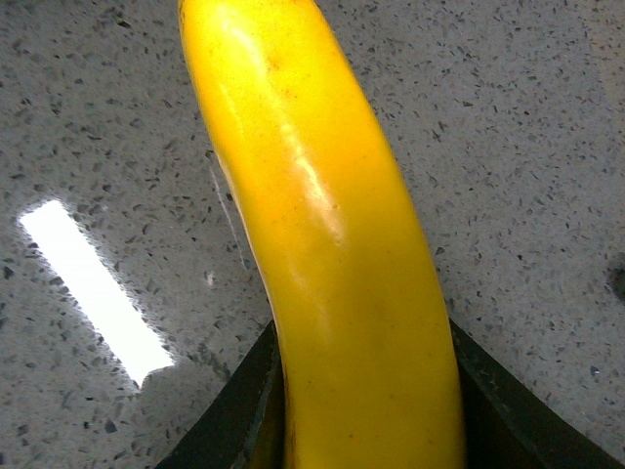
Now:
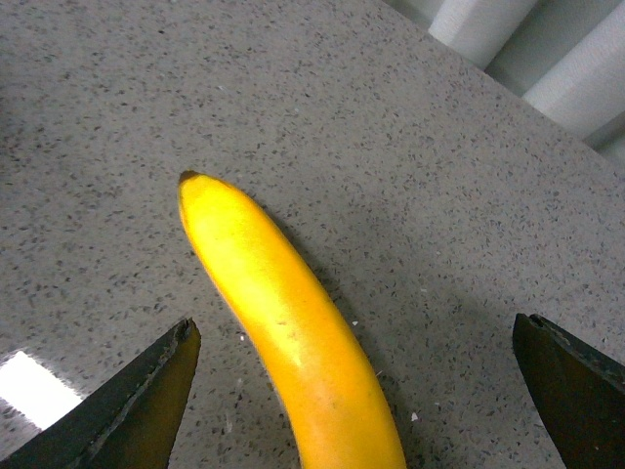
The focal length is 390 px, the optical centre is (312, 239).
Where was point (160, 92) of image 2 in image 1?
out of view
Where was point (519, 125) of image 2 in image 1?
out of view
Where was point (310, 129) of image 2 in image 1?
out of view
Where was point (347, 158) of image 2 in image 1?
out of view
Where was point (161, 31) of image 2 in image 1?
out of view
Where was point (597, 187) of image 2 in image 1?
out of view
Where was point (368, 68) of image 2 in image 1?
out of view
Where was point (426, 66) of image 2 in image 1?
out of view
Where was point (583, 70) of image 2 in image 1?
out of view
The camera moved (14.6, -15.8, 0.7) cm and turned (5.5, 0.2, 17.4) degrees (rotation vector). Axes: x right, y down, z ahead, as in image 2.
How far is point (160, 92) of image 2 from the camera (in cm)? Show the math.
Same point in image 1: out of view, so can't triangulate
Estimated depth ≈ 20.0 cm
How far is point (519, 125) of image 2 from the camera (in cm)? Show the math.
Same point in image 1: out of view, so can't triangulate
Estimated depth ≈ 22.5 cm
